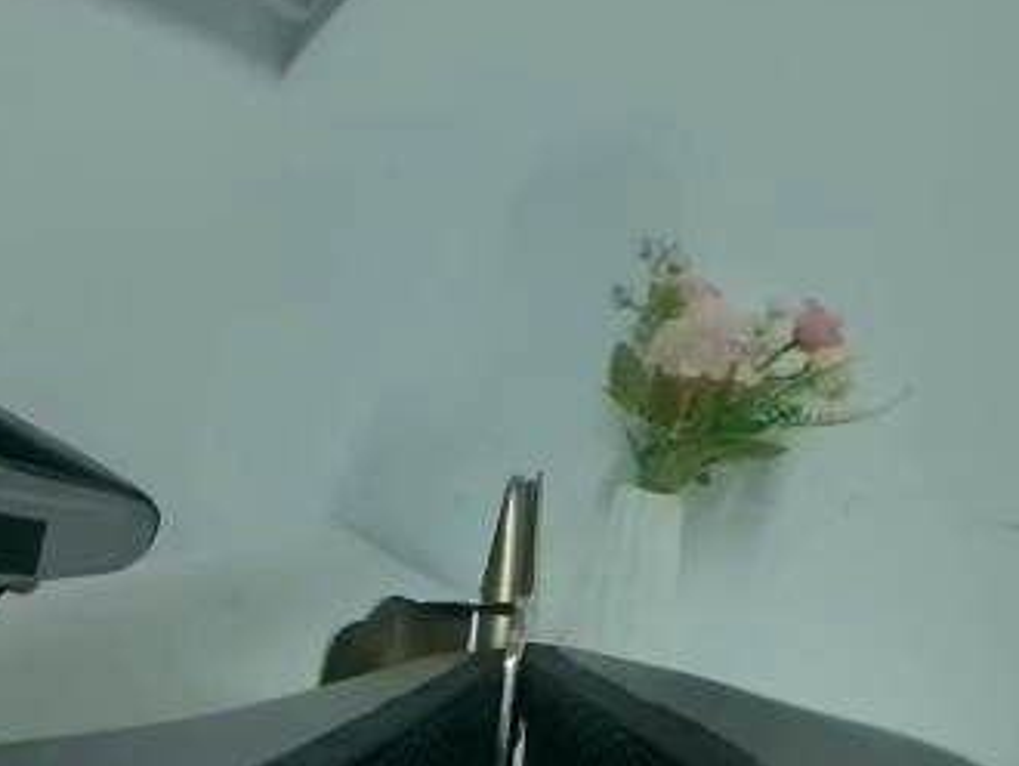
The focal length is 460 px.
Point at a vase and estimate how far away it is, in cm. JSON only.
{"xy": [622, 616], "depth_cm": 30.3}
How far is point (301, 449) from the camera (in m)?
0.72
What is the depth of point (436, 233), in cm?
57.5
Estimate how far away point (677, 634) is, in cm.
40.3
